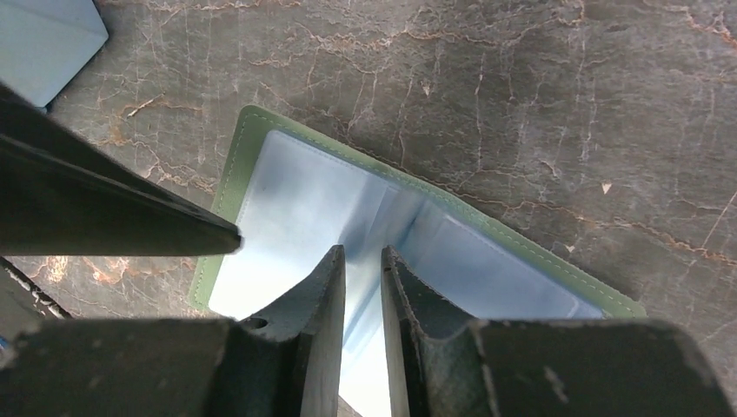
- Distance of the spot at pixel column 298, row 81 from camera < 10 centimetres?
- No
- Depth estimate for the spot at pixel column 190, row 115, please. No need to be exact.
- 19 centimetres
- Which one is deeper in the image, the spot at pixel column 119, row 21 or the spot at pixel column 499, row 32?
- The spot at pixel column 119, row 21
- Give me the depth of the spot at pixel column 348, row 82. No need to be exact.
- 16 centimetres
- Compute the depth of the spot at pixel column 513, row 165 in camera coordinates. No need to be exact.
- 14 centimetres
